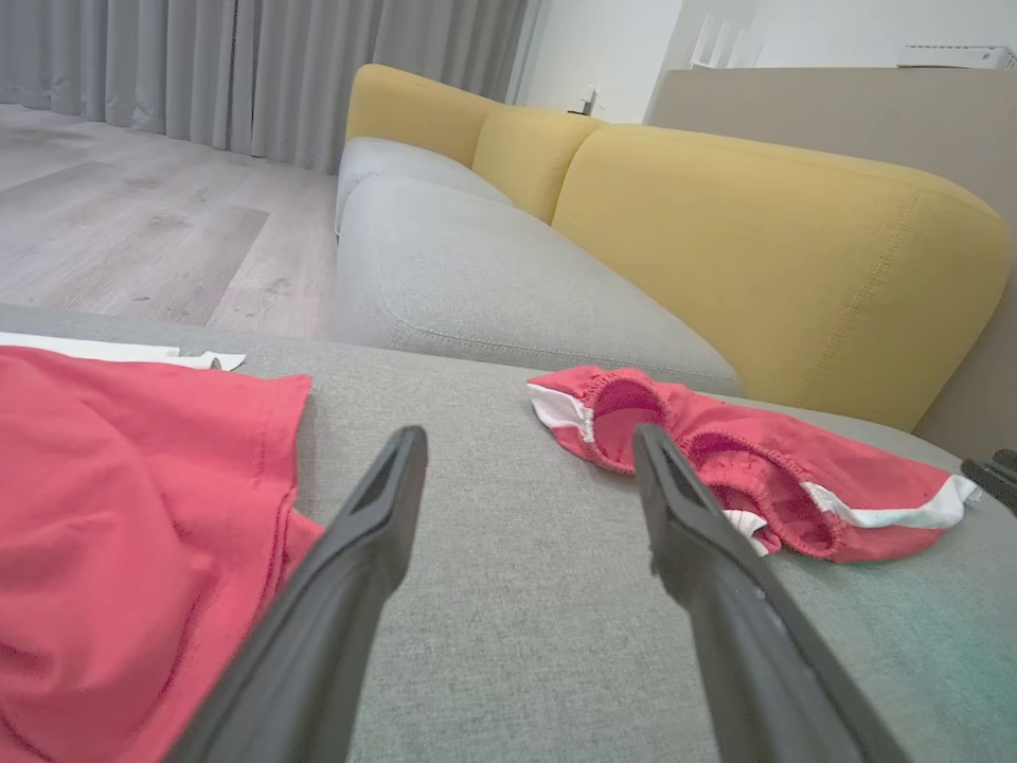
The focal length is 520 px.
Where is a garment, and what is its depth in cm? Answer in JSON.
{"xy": [818, 494], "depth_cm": 29.0}
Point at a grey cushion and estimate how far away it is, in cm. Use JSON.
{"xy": [469, 284], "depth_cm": 67.5}
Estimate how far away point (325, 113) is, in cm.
301.6
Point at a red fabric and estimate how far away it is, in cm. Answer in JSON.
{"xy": [84, 538], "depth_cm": 15.4}
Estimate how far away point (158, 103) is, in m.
2.730
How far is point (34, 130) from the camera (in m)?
2.134
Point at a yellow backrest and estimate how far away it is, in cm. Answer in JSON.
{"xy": [822, 258], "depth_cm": 73.1}
